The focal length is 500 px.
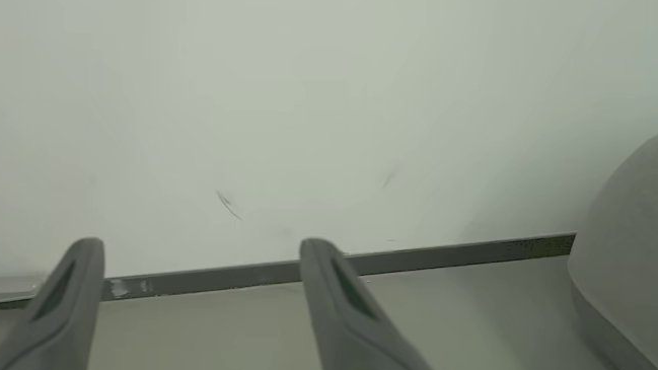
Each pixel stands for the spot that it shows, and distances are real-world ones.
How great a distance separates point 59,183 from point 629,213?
2.630ft

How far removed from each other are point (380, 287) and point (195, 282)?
34.0 cm

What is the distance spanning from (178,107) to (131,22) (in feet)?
0.455

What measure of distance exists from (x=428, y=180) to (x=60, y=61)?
62.1 centimetres

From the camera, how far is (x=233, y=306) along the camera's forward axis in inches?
33.57

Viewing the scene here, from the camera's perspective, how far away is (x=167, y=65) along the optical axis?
2.274 feet

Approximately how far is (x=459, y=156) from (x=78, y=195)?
0.637 meters

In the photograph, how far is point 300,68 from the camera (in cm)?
74.6

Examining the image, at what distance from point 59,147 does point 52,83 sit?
10.1 cm

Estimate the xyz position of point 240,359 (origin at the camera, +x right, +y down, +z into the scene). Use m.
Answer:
(-0.136, 0.276, 0.753)

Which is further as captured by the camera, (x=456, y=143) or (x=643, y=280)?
(x=456, y=143)

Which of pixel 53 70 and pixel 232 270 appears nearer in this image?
pixel 53 70

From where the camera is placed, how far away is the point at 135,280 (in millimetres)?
846

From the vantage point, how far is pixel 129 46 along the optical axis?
0.667 m

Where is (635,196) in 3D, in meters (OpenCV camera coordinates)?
(0.373, 0.016, 0.699)

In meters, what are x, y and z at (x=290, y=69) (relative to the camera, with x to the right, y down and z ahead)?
(-0.058, -0.170, 0.744)

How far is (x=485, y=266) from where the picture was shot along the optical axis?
39.60 inches

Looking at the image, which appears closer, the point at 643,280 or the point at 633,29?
the point at 643,280

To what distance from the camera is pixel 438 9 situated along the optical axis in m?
0.758

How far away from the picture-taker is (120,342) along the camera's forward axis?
756mm

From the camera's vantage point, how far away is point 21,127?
26.49 inches
